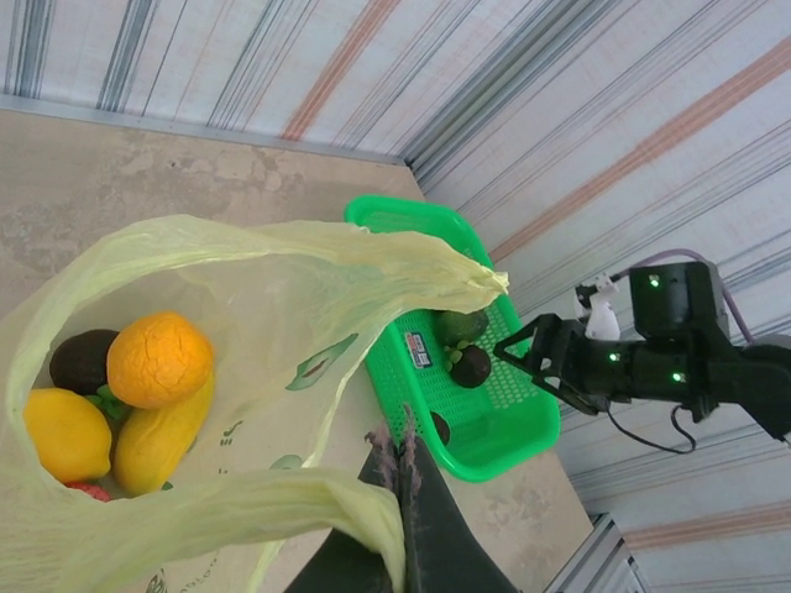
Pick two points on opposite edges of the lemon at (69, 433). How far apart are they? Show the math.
Actual span: about 6.7 cm
Opposite edges: (60, 389), (79, 481)
Span in the image = sqrt((79 - 60)^2 + (481 - 389)^2) = 94 px
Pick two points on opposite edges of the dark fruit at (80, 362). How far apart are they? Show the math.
Actual span: about 4.7 cm
Opposite edges: (74, 390), (87, 331)
Span in the image = sqrt((87 - 74)^2 + (390 - 331)^2) = 60 px
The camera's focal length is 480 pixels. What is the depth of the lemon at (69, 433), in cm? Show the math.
Distance = focal length * actual span / span in the image = 480 * 6.7 / 94 = 34.2 cm
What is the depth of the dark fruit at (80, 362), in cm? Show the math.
Distance = focal length * actual span / span in the image = 480 * 4.7 / 60 = 37.6 cm
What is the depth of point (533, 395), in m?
0.680
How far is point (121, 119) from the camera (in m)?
0.577
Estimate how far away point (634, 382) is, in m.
0.442
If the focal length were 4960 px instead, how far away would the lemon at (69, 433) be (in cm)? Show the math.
Distance = focal length * actual span / span in the image = 4960 * 6.7 / 94 = 353.5 cm
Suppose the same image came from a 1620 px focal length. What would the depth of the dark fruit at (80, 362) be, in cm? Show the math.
Distance = focal length * actual span / span in the image = 1620 * 4.7 / 60 = 126.9 cm
